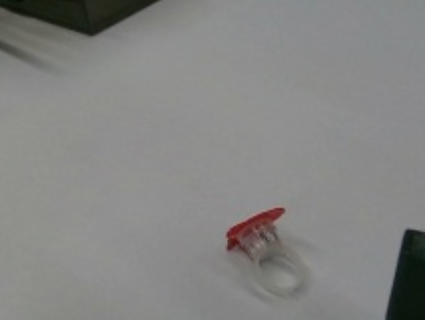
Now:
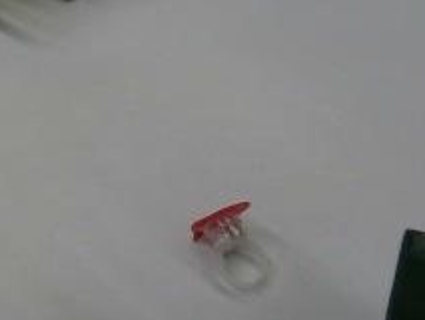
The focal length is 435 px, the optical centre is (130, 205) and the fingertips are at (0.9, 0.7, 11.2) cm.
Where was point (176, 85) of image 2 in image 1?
[200, 106]
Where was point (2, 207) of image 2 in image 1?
[33, 219]
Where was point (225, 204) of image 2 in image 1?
[259, 211]
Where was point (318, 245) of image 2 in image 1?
[353, 250]
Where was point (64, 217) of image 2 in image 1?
[94, 228]
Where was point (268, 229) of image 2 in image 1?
[300, 236]
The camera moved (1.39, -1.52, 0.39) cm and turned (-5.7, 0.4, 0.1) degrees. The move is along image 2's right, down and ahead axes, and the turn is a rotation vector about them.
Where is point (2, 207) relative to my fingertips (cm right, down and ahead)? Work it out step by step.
Match in image 1: (33, 219)
Lens distortion: small
Without the rotation = (33, 219) rotated by (5.7, -0.4, -0.1) degrees = (30, 176)
Parallax in y = 176 - 207 = -31 px
Pixels from centre = 176 - 205 = -29 px
Depth = (focal length · move down - pixels from centre · move ahead) / parallax = (435 · (-1.52) - (-29) · 0.39) / (-31) = (-661.2 - (-11.31)) / (-31) = -649.89 / (-31) = 21.0 cm
Right of the camera = (x - centre x) · depth / focal length = (2 - 130) · 21.0 / 435 = -6.2 cm
Down from the camera = (y - centre y) · depth / focal length = (207 - 205) · 21.0 / 435 = 0.1 cm
Offset = (right, down, depth) - fingertips = (-6.2, 0.1, 21.0) - (0.9, 0.7, 11.2) = (-7.1, -0.6, 9.8) cm
Would the fingertips close on that exact spot? no
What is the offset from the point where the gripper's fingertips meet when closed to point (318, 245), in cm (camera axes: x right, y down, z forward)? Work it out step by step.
Match in image 1: (353, 250)
Lens distortion: small
Without the rotation = (353, 250) rotated by (5.7, -0.4, -0.1) degrees = (348, 206)
Parallax in y = 206 - 245 = -39 px
Pixels from centre = 206 - 205 = 1 px
Depth = (focal length · move down - pixels from centre · move ahead) / parallax = (435 · (-1.52) - 1 · 0.39) / (-39) = (-661.2 - 0.39) / (-39) = -661.59 / (-39) = 17.0 cm
Right of the camera = (x - centre x) · depth / focal length = (318 - 130) · 17.0 / 435 = 7.3 cm
Down from the camera = (y - centre y) · depth / focal length = (245 - 205) · 17.0 / 435 = 1.6 cm
Offset = (right, down, depth) - fingertips = (7.3, 1.6, 17.0) - (0.9, 0.7, 11.2) = (6.4, 0.9, 5.8) cm
Would the fingertips close on that exact spot? no
